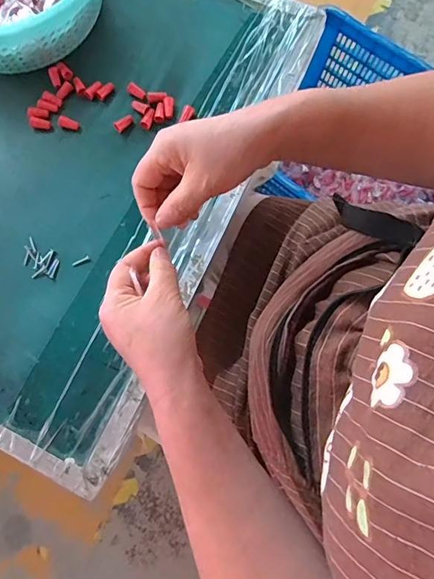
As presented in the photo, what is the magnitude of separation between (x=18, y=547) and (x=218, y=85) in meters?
1.18

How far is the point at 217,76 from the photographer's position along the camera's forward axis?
49.9 cm

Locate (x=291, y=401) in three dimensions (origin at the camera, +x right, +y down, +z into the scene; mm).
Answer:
(57, 89, 359)

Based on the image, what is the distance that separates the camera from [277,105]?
0.32 meters

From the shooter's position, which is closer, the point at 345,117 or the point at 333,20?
the point at 345,117

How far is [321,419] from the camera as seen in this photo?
324mm

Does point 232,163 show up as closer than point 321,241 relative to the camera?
Yes

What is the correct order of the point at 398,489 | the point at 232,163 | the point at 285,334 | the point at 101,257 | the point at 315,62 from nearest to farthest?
the point at 398,489 → the point at 232,163 → the point at 285,334 → the point at 101,257 → the point at 315,62

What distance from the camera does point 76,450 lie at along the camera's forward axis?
16.91 inches

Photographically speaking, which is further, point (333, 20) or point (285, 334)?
point (333, 20)

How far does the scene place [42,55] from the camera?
46.1 cm

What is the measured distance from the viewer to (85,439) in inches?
17.02

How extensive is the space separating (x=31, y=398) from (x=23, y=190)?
23.6 cm

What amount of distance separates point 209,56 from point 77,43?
6.31 inches

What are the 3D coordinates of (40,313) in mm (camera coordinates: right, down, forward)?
(-191, 26, 448)

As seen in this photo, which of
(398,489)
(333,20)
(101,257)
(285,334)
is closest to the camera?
(398,489)

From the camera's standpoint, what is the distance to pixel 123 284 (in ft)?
1.11

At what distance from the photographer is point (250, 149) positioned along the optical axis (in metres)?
0.31

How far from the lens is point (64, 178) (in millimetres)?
479

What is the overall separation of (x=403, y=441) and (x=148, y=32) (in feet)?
1.72

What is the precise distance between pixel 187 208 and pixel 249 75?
257 mm

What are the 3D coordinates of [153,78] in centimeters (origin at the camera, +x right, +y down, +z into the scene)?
(-7.8, -25.2, 49.7)

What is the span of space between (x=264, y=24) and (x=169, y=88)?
0.14 meters
